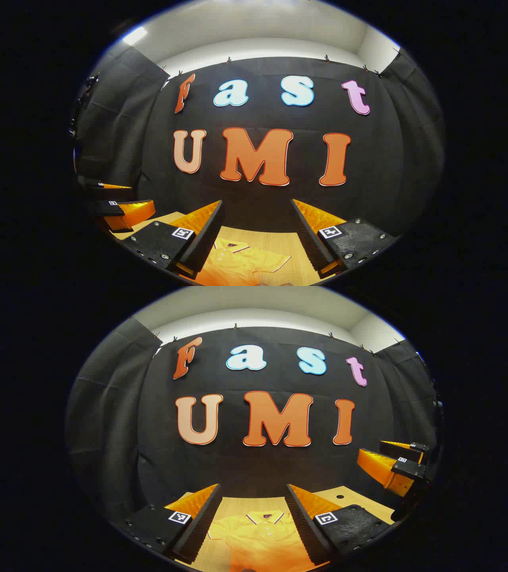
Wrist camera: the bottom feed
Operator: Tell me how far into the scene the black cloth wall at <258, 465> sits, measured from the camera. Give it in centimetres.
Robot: 69.0 cm
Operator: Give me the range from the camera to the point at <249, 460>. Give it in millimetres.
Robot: 688 mm
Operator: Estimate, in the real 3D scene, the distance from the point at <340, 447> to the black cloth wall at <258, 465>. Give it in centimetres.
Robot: 54.4 cm
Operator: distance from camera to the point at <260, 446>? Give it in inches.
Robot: 26.8 in
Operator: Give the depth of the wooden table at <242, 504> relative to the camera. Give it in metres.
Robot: 0.630 m
